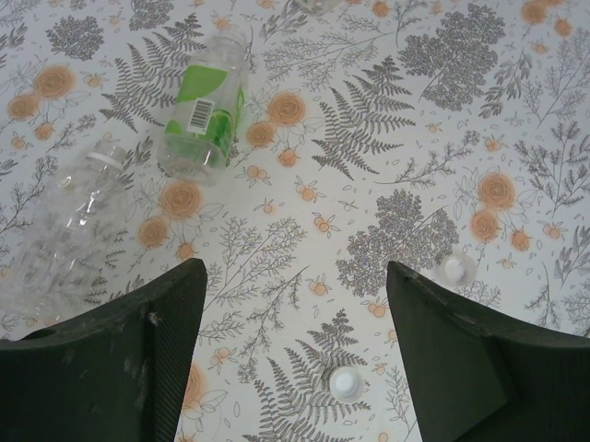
1. Q: lateral offset of the white cap located at <348, 382> from the end effector's fingertips. [centimeters] Round it. Format: JSON Use signs: + is right.
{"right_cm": 5}
2. Could you estimate how far the white cap located at <348, 382> is from the camera in centimeters? Round it. Format: JSON
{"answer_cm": 32}
